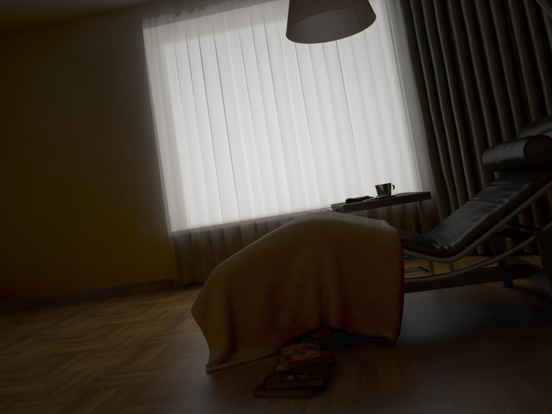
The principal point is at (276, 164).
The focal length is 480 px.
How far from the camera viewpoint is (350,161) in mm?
3735

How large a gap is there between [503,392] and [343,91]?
108 inches

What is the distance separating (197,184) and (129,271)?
0.97 meters

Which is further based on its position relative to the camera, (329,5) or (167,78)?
(167,78)

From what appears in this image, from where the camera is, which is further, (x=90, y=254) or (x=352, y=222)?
(x=90, y=254)

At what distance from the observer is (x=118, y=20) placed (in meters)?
4.16

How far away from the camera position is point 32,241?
165 inches

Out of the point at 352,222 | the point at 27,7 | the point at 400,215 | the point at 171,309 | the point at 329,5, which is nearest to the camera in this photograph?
the point at 352,222

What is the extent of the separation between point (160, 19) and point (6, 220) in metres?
2.24

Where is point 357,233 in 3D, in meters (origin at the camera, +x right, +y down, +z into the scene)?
(0.33, 0.27, 1.90)

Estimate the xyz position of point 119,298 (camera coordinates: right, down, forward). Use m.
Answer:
(-1.30, 1.11, 3.96)

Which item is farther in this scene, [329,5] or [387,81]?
[387,81]

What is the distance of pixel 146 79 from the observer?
4099 millimetres

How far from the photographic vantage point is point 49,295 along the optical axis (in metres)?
4.13

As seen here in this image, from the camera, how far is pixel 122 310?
11.1ft

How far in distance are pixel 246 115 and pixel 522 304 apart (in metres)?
2.45

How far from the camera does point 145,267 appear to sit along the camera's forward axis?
4.02 meters

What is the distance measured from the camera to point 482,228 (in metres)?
1.85

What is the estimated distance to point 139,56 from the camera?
4119 millimetres

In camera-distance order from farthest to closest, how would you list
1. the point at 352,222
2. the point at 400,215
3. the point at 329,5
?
1. the point at 400,215
2. the point at 329,5
3. the point at 352,222

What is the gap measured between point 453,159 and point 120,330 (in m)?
2.46

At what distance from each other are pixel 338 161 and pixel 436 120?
0.80 m

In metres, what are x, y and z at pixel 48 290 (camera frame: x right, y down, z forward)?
(-1.97, 1.10, 4.13)
